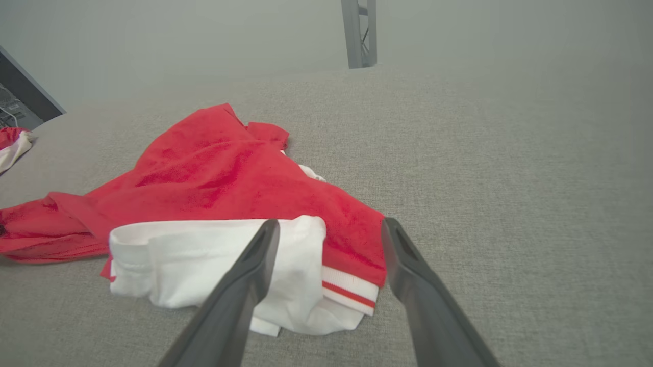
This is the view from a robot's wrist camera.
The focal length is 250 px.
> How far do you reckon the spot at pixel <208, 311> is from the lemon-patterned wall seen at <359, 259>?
I don't see a lemon-patterned wall.
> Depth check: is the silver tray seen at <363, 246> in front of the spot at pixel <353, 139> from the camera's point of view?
The camera can't see the silver tray from here.
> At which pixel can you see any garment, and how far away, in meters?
<224, 173>, 0.170 m
